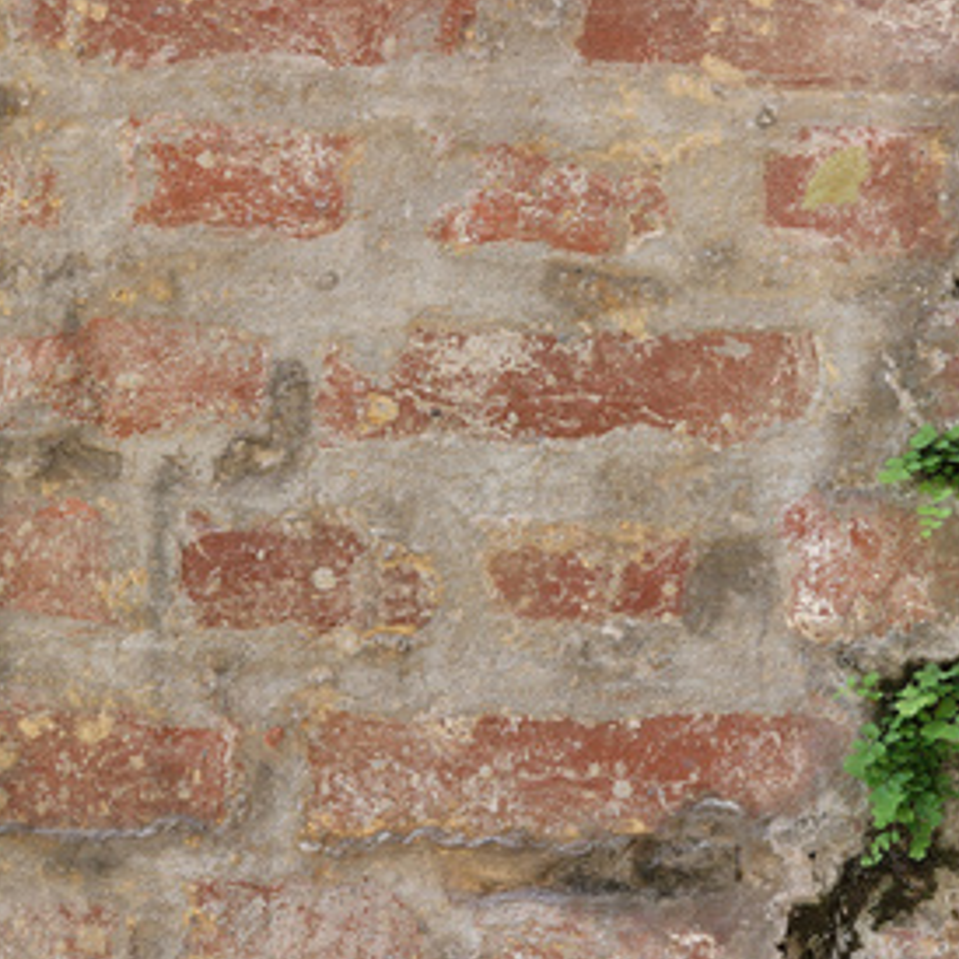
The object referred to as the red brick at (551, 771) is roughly 23 cm long.
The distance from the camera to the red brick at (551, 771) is 76 cm.
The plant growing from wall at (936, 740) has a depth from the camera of 76 cm.
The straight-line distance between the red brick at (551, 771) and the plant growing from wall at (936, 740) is 17 cm.
